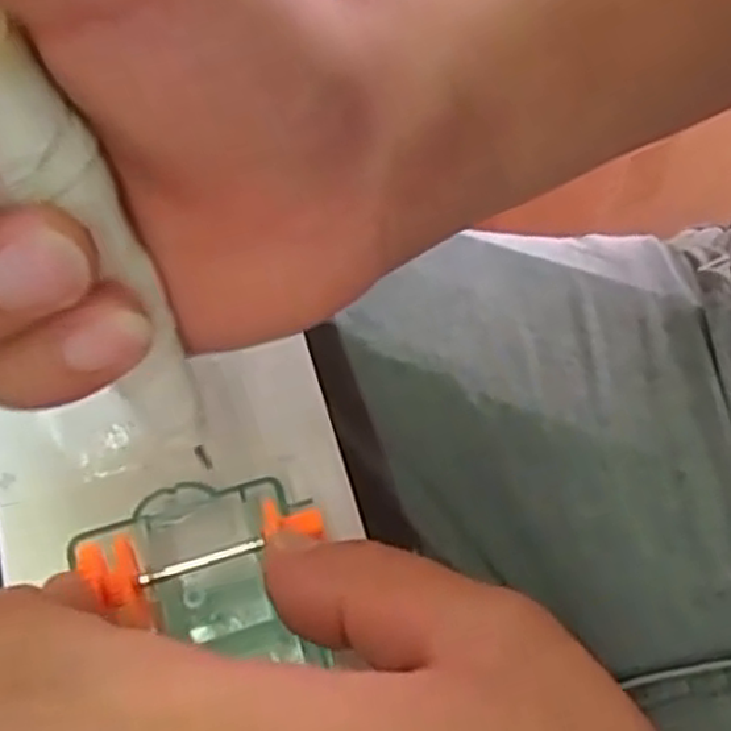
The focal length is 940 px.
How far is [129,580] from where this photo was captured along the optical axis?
8.72 inches

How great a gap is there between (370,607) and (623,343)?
0.741 ft

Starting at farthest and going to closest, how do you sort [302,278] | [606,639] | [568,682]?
[606,639] → [302,278] → [568,682]

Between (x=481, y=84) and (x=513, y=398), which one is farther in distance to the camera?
(x=513, y=398)

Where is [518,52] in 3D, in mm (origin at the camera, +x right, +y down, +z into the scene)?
(35, -72, 207)

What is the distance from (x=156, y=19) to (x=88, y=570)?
12.9cm

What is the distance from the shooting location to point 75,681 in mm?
149

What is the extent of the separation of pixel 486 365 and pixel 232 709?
0.803ft

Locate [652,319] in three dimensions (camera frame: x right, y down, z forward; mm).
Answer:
(123, -20, 387)

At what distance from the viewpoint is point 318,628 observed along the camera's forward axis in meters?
0.199

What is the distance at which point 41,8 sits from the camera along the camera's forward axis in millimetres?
141

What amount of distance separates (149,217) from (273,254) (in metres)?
0.024

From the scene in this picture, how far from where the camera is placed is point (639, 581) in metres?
0.351

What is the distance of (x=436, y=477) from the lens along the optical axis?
392 millimetres

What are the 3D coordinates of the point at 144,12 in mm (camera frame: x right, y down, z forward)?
(-32, -52, 140)

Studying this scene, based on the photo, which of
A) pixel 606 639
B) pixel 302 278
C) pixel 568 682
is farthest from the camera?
pixel 606 639

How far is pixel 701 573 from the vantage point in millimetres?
337

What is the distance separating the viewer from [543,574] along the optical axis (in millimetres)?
371

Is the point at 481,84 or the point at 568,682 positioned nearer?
the point at 568,682

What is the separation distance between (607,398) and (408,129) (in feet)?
0.706

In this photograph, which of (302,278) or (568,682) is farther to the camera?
(302,278)

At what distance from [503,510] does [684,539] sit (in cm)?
7.4

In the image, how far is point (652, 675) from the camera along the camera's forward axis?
0.338 meters
